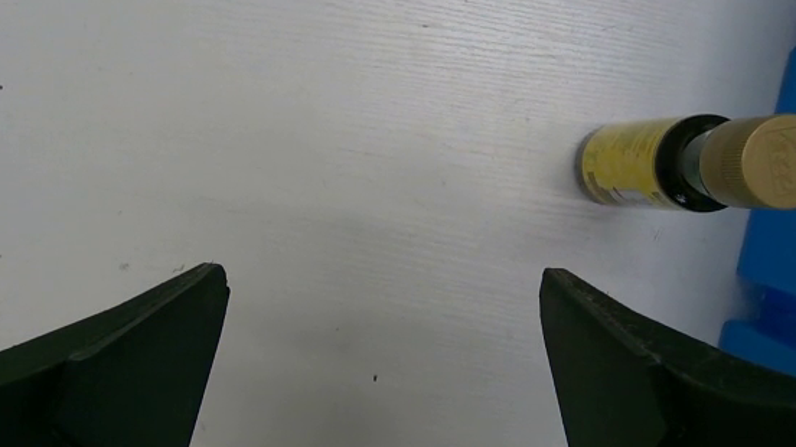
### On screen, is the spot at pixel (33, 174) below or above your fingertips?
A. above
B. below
A.

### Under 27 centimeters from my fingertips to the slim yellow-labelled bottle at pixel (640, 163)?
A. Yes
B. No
A.

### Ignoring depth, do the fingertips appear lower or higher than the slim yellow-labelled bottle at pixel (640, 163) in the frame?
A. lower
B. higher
A.

